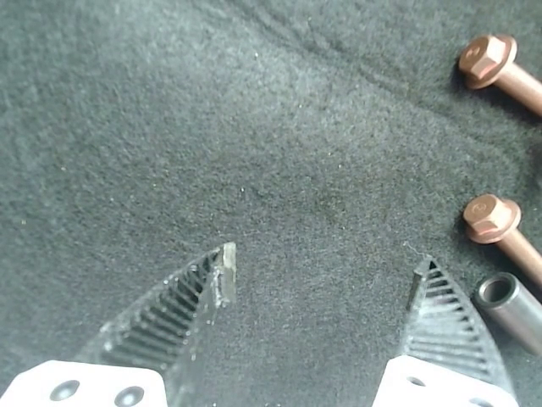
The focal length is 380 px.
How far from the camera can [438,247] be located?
0.145m

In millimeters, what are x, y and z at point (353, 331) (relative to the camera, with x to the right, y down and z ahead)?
(32, 48, 140)

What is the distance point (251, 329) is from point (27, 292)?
0.071 metres

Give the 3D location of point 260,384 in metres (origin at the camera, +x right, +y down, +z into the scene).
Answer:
(-0.001, 0.064, 0.134)

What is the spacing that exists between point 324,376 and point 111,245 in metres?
0.087

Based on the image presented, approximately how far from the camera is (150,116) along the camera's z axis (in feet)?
0.401

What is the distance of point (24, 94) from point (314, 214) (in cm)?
9.8

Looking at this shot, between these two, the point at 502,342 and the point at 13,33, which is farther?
the point at 502,342

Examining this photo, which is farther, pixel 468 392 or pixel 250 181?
pixel 250 181

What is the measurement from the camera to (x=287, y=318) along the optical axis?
0.442 feet

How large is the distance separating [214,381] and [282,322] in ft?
0.099

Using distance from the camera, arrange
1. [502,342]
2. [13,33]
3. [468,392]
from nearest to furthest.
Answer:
1. [468,392]
2. [13,33]
3. [502,342]

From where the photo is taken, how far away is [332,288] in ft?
0.451

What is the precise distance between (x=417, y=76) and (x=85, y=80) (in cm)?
11.3

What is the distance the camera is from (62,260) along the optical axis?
0.390 feet

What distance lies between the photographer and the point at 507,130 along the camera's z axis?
150 millimetres

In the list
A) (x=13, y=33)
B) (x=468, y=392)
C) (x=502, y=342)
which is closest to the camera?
(x=468, y=392)

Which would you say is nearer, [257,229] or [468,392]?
[468,392]

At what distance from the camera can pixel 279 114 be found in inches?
5.14

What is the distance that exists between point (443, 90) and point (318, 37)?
0.052m

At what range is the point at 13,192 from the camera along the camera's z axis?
0.115 m

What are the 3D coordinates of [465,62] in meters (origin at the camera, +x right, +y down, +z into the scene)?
(0.073, -0.049, 0.139)

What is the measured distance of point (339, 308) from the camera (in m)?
0.138
